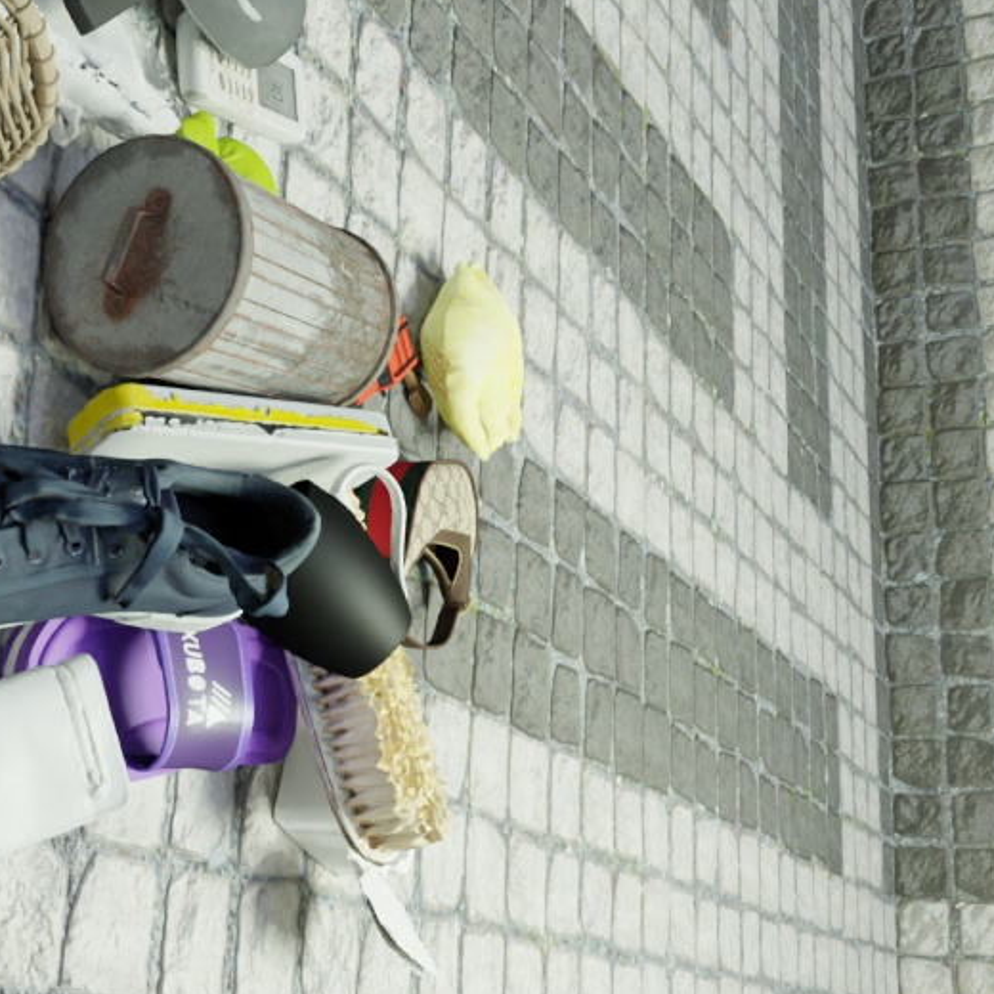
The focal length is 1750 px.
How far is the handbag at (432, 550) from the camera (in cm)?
128.1
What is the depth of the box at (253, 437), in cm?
100.4
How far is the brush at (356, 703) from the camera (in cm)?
109.1
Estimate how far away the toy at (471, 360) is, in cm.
139.8
